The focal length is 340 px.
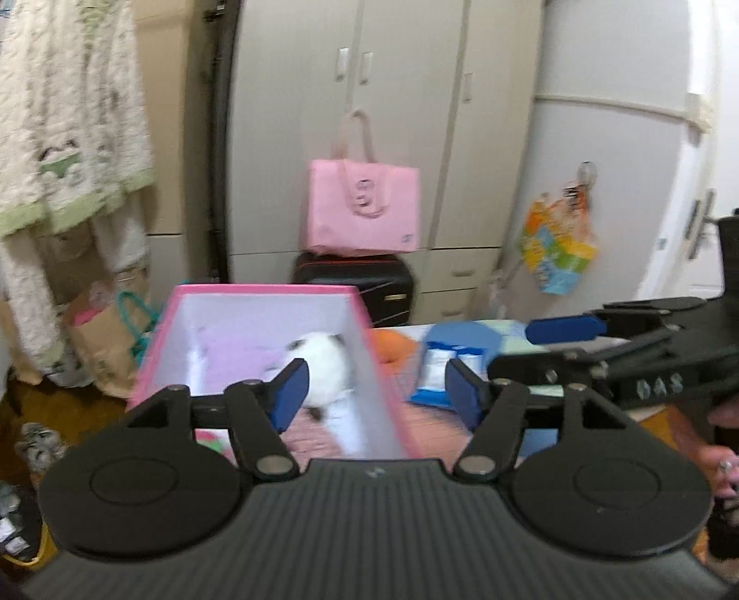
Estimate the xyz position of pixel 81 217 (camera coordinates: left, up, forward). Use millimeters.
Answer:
(676, 156, 568)

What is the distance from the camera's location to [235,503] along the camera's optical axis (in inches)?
1.82

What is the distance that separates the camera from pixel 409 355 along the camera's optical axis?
48.3cm

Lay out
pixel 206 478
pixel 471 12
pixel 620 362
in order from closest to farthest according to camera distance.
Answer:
1. pixel 206 478
2. pixel 620 362
3. pixel 471 12

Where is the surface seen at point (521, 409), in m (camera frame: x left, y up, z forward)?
(-0.039, -0.033, 0.082)

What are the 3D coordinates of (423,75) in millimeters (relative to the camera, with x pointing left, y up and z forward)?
(-158, 667, 941)

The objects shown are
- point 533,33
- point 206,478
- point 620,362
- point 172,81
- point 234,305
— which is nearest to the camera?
point 206,478

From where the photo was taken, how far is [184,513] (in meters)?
0.042

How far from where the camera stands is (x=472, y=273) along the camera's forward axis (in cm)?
141.3

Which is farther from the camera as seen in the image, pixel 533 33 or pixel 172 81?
pixel 533 33

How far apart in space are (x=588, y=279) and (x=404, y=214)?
62.5cm

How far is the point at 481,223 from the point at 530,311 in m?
0.395

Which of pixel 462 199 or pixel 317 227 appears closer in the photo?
pixel 317 227

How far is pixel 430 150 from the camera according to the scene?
3.550 feet

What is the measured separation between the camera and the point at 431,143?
107.0 cm

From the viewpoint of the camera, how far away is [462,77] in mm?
979

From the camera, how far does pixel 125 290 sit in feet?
2.802

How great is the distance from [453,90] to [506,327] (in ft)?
2.741

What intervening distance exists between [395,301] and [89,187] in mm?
902

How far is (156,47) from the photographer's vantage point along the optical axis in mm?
713

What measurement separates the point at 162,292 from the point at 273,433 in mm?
1309

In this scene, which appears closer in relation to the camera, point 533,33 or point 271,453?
point 271,453

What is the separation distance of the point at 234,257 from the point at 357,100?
2.042 feet
